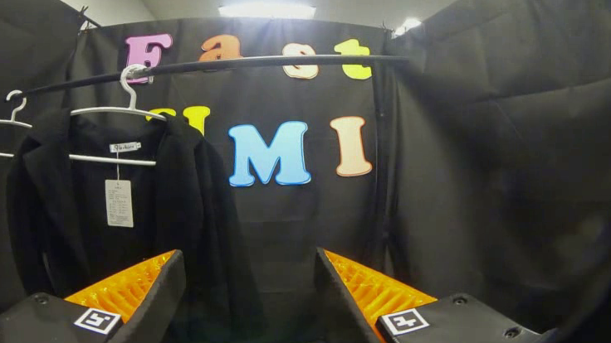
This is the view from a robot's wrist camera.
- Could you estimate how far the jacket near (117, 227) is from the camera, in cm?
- 36.3 cm
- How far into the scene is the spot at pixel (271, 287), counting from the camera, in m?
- 0.993 m
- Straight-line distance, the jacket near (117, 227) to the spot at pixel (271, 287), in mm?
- 784 mm
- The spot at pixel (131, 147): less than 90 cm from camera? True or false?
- true
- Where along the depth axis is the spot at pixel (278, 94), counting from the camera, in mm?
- 1163 mm
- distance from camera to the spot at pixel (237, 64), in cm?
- 37.1 cm
